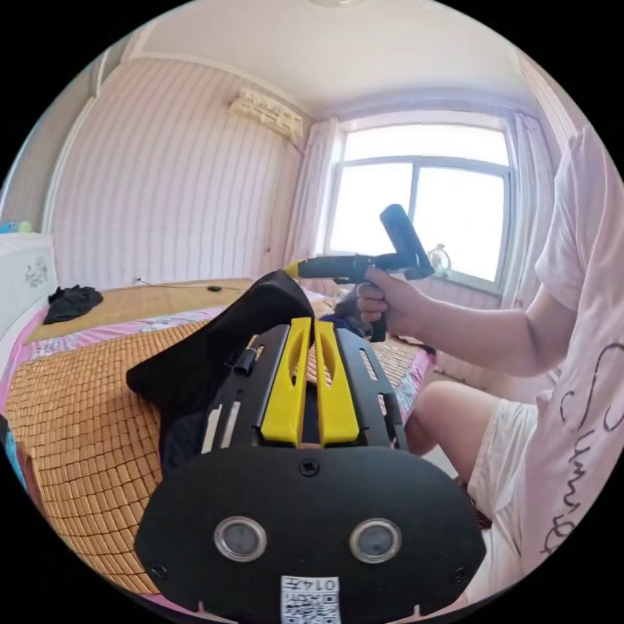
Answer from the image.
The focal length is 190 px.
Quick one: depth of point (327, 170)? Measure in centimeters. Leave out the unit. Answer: 210.7
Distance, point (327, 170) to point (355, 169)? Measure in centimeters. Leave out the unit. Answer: 40.2
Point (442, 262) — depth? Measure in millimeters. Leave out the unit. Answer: 1543
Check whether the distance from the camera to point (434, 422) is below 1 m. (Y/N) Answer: Y
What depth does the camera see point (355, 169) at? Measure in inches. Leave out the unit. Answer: 84.9
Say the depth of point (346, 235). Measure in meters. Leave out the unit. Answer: 2.357
